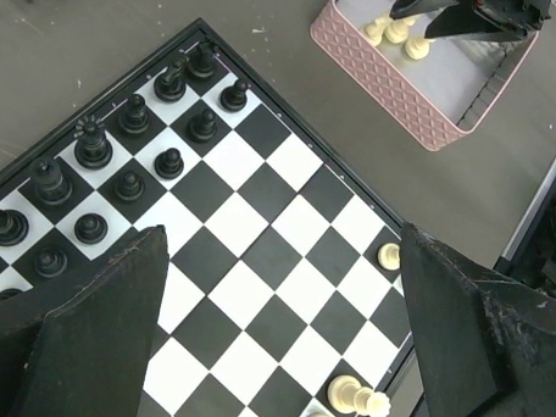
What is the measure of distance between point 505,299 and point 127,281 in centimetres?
8.1

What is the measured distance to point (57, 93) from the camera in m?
0.355

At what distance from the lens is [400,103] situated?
0.425 meters

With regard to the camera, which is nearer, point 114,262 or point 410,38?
point 114,262

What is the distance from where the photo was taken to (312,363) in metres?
0.355

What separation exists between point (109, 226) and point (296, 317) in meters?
0.150

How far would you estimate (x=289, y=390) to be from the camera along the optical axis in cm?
34.6

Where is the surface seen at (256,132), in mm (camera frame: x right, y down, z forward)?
(-17, -61, 377)

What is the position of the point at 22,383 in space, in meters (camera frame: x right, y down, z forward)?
(-0.037, 0.025, 0.070)

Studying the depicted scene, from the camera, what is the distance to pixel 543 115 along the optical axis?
0.513 metres

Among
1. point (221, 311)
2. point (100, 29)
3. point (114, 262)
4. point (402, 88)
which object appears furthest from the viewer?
point (402, 88)

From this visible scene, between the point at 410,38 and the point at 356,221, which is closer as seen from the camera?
the point at 356,221

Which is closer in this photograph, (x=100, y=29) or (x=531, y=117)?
(x=100, y=29)

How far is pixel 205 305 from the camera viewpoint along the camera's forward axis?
0.339 meters

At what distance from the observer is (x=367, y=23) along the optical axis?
1.486 feet

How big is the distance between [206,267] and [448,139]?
243 mm

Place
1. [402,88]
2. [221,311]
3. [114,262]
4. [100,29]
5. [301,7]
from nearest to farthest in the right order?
1. [114,262]
2. [221,311]
3. [100,29]
4. [402,88]
5. [301,7]

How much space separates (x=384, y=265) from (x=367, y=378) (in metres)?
0.087

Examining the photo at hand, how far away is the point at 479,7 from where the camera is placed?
323 mm

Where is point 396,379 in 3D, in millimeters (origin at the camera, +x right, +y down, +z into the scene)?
(92, 131, 374)

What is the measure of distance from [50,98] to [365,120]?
0.874ft

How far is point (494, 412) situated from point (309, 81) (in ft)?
1.232

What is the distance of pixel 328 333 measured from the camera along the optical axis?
0.364m
